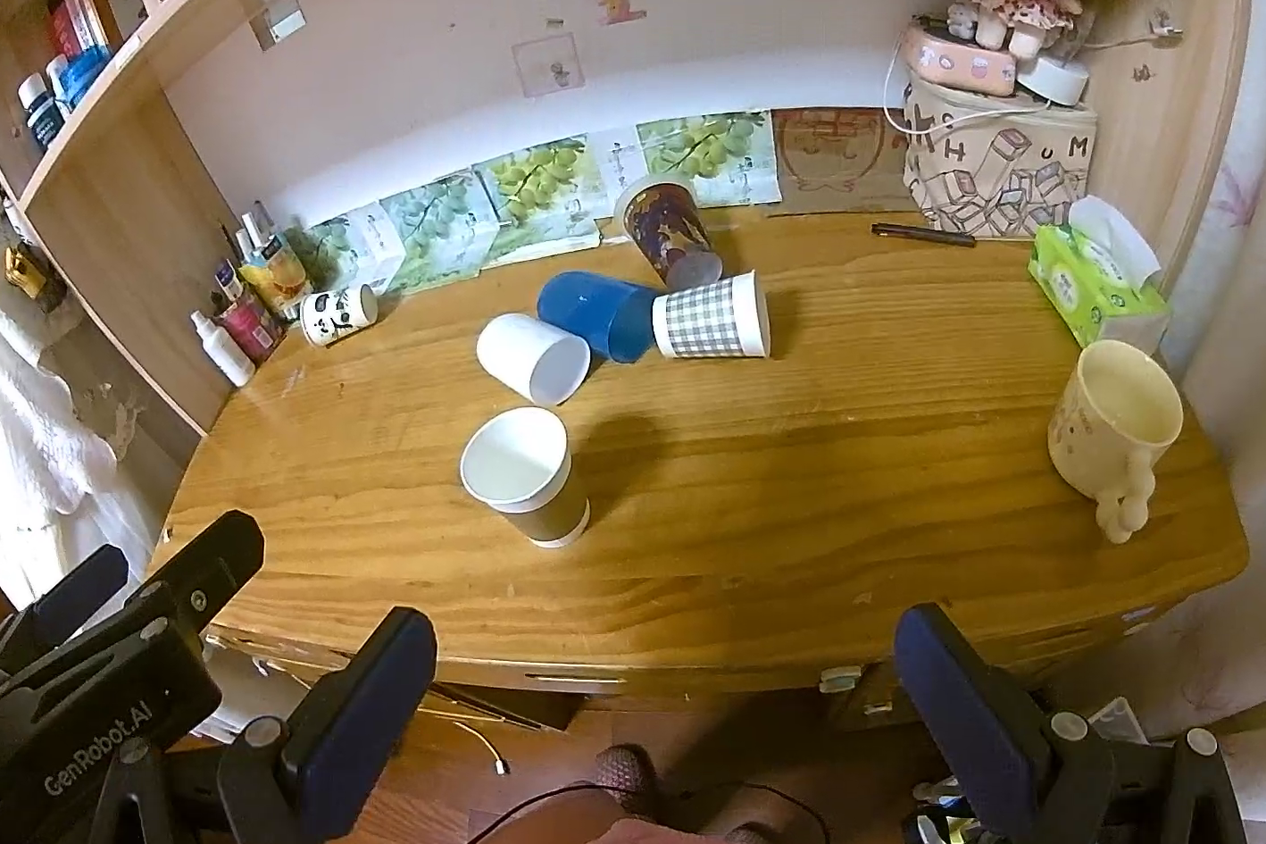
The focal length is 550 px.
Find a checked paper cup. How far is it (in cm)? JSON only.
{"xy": [720, 317], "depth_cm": 41.2}
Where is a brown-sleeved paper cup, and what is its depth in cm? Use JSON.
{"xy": [656, 213], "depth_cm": 49.3}
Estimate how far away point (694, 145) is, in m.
0.583
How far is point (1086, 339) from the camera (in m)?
0.378
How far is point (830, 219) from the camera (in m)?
0.560
